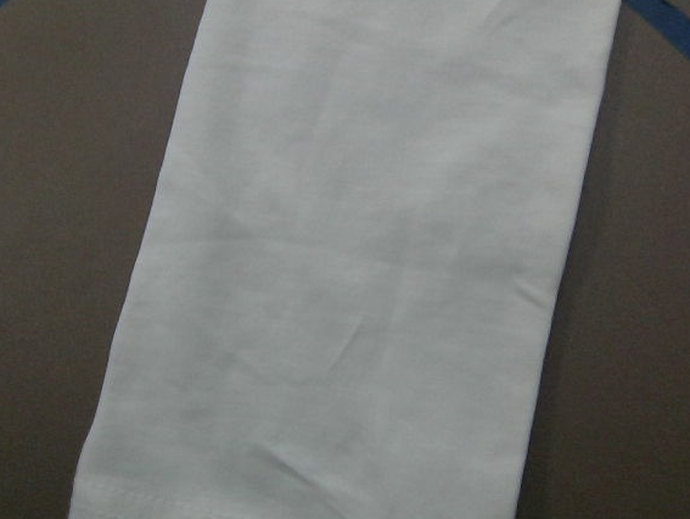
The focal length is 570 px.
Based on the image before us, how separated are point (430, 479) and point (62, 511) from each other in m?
0.106

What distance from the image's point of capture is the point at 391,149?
6.84 inches

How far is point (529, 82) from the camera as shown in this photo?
0.174m

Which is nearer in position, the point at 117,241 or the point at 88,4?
the point at 117,241

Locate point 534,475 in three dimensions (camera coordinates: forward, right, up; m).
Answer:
(0.150, 0.050, -0.057)

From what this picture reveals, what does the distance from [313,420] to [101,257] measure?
8.4cm

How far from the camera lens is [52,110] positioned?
0.191 m

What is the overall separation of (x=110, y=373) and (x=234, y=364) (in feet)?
0.127

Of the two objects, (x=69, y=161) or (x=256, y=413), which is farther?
(x=69, y=161)

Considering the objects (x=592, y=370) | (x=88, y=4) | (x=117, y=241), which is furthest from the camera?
(x=88, y=4)

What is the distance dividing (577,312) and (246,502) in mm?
106

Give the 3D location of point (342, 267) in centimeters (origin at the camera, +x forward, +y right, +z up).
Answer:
(16.6, -0.1, -0.2)

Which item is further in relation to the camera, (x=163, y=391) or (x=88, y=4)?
(x=88, y=4)

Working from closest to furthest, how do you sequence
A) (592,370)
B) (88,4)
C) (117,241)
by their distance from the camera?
(592,370) → (117,241) → (88,4)

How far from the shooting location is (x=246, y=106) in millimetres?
181

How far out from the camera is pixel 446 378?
157mm

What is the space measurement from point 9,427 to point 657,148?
21.0cm

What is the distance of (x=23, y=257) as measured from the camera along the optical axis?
0.179 meters

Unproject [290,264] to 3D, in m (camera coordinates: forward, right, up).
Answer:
(0.168, -0.016, -0.002)

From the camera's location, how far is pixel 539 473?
150 millimetres

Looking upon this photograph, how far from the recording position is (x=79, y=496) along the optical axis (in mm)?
160

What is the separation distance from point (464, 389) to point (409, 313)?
25 mm

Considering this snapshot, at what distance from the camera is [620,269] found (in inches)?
6.34
